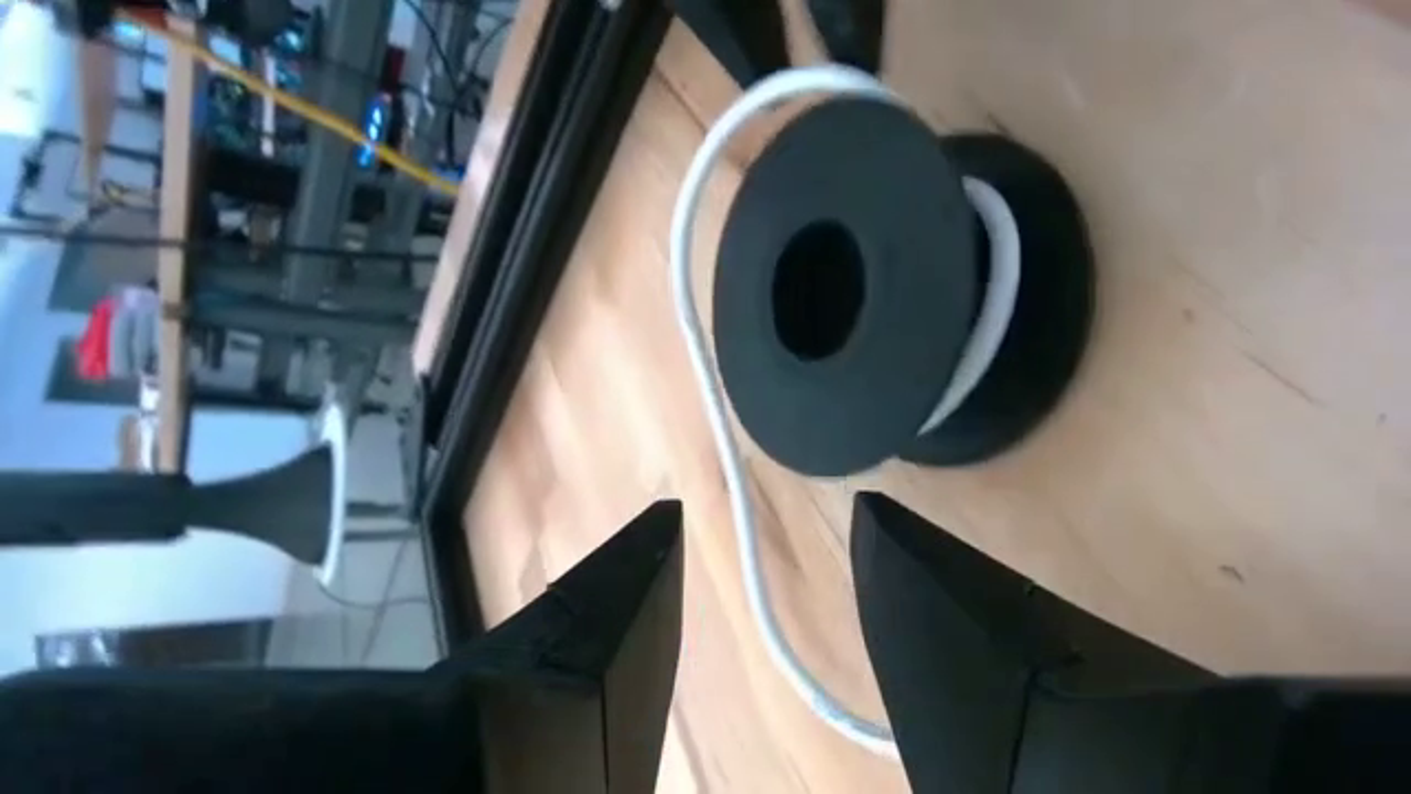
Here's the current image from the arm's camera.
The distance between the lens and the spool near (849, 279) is 13.2 centimeters.
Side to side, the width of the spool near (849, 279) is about 7.3 centimeters.
